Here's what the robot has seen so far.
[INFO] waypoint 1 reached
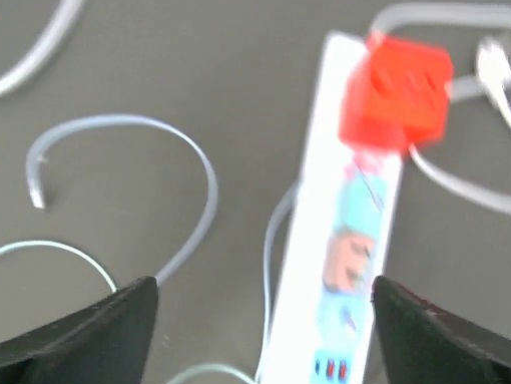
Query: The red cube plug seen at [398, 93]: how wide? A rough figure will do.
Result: 3 inches.
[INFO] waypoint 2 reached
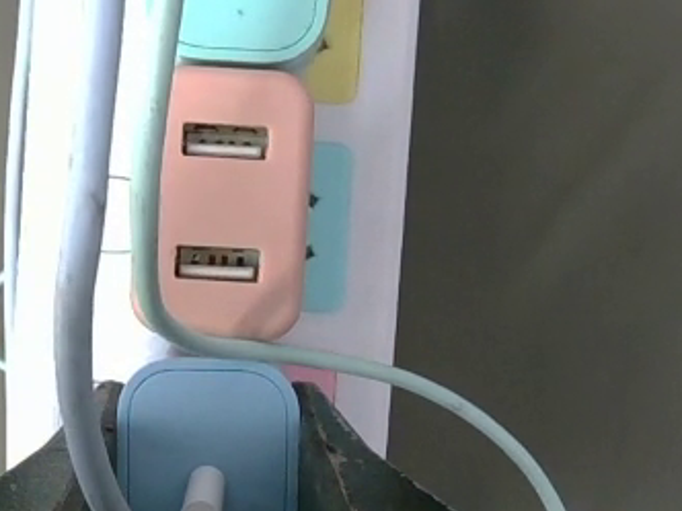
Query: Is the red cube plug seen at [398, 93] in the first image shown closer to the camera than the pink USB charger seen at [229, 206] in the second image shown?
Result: No.
